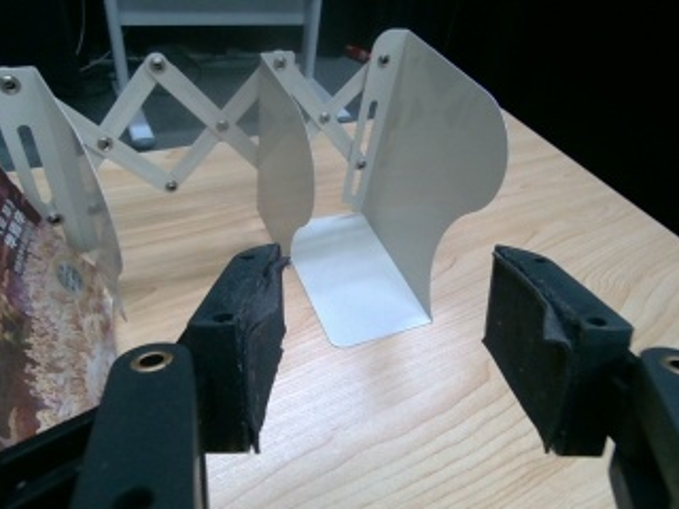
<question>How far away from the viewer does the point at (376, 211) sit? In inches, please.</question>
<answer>~16.2 in</answer>
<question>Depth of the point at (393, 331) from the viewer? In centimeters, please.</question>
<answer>~34.8 cm</answer>
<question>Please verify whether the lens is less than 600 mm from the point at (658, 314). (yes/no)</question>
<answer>yes</answer>
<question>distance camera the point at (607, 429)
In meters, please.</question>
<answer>~0.072 m</answer>
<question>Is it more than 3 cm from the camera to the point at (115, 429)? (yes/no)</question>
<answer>yes</answer>
